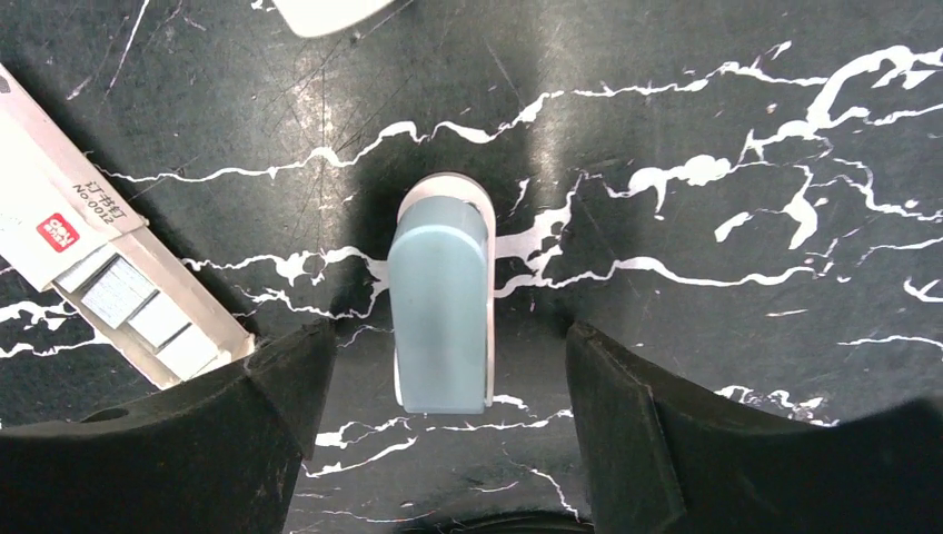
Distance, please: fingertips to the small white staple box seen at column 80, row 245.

~101 millimeters.

